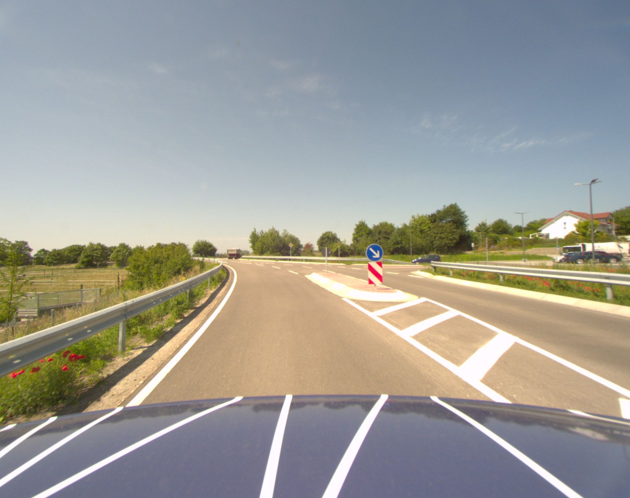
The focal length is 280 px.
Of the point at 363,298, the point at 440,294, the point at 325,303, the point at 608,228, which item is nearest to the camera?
the point at 325,303

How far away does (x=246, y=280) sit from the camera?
51.7 feet

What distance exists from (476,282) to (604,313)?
5.82 metres

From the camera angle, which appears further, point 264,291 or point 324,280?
point 324,280

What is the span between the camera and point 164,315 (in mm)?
7165

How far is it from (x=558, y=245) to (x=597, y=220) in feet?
96.5

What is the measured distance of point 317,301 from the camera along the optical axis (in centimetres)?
906

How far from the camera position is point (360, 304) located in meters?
8.73

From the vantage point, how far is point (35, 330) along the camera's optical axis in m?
9.84

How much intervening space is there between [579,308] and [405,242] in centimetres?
6550

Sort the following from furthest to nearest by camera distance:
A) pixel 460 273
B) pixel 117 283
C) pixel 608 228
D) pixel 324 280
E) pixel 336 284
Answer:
1. pixel 608 228
2. pixel 117 283
3. pixel 460 273
4. pixel 324 280
5. pixel 336 284

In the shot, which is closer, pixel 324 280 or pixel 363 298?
pixel 363 298

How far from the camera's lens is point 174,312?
759 cm

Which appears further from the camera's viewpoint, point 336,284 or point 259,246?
point 259,246

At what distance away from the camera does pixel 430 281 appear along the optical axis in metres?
15.6

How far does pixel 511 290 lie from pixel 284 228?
61152 millimetres

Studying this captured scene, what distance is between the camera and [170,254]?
26.7m

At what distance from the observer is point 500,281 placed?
12.9 meters

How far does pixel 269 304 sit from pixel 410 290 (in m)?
6.25

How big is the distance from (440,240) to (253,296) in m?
70.6

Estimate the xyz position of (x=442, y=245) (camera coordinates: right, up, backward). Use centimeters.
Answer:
(3160, 88, -7479)

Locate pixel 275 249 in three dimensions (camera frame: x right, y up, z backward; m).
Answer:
(-9.59, -0.13, -64.73)

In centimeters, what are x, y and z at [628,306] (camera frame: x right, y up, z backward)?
(816, -151, -822)
